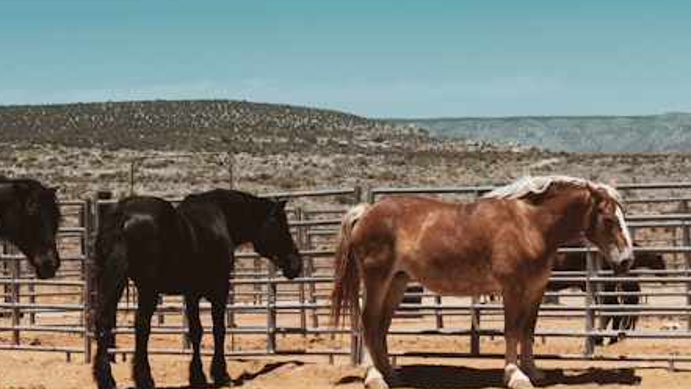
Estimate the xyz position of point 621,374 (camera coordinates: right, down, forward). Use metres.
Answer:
(2.28, 1.48, 10.77)

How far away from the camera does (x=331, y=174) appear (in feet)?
165

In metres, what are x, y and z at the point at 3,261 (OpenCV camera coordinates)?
(-3.87, 0.76, 14.24)

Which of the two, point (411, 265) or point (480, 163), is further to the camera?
point (480, 163)

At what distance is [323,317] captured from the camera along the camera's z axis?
1538 cm

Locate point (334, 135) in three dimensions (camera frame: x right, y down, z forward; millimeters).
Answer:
(-587, -3068, 66075)

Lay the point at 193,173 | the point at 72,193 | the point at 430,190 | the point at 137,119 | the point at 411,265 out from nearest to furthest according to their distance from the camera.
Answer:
1. the point at 411,265
2. the point at 430,190
3. the point at 72,193
4. the point at 193,173
5. the point at 137,119

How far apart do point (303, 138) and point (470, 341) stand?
2030 inches

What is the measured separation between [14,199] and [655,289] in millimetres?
13424

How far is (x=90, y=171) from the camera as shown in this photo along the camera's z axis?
158 feet

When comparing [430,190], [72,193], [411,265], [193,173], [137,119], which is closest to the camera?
[411,265]

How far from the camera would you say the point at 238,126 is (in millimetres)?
68246

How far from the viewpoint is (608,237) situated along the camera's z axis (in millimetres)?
10343

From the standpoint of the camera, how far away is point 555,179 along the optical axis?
1032cm

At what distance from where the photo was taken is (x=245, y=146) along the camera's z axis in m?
58.8

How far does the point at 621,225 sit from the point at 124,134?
5433 cm

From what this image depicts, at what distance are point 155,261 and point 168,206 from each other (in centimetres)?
46

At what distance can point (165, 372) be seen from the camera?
38.6ft

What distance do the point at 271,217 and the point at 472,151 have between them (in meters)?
51.3

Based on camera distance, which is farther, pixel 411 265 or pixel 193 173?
pixel 193 173

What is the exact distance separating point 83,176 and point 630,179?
19.8m

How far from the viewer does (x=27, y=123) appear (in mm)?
66222

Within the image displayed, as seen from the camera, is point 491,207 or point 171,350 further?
point 171,350
